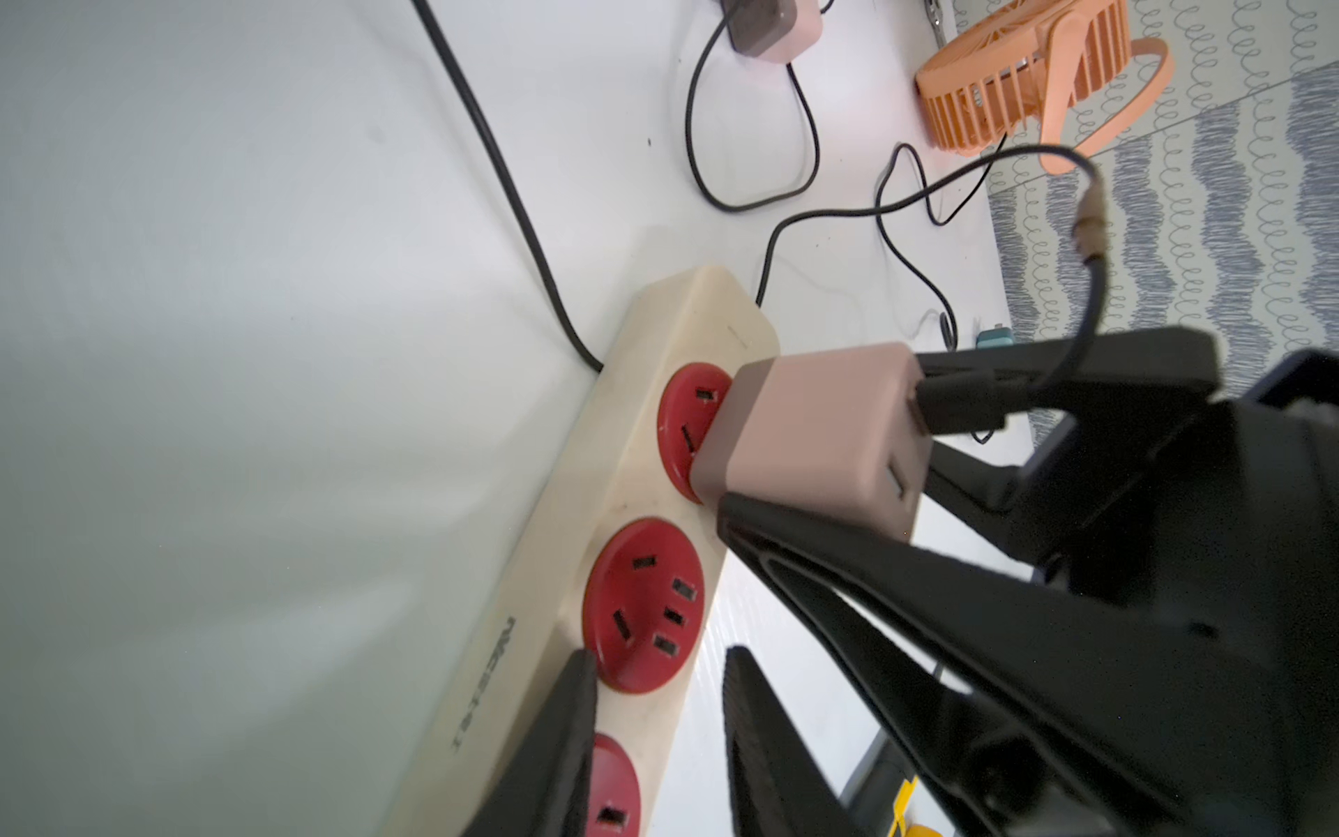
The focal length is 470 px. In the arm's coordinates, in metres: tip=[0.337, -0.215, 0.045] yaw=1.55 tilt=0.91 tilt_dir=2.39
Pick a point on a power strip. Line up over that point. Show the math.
Power strip: pixel (694, 321)
Spot straight below the gripper: (637, 662)
Offset right in the image ≈ 0.019 m
Offset up in the image ≈ 0.076 m
Image right, in the arm's axes = (cos(yaw), sin(yaw)) = (cos(1.55), sin(1.55)) = (0.021, 1.000)
Image up, in the arm's axes = (-sin(yaw), cos(yaw)) = (-1.000, 0.021)
Move = offset right · image right + offset up · image up = 0.019 · (0.021, 1.000) + 0.076 · (-1.000, 0.021) = (-0.076, 0.021) m
Target = tip + move = (0.337, -0.215) + (-0.076, 0.021) = (0.261, -0.194) m
Distance to move = √((-0.076)² + 0.021²) = 0.079 m
Lined up before the move (within 0.02 m)? 0.079 ≥ 0.02, so no
